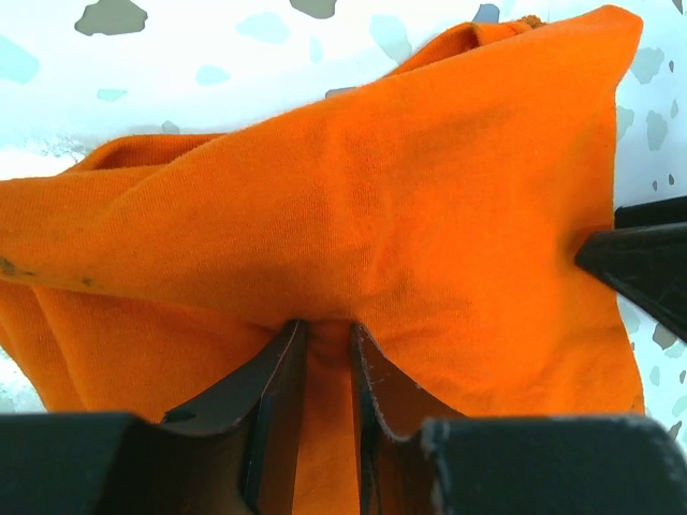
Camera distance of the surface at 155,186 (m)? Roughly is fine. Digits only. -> 0.10
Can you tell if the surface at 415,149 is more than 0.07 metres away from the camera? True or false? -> True.
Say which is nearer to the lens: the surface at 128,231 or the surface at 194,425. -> surface at 194,425
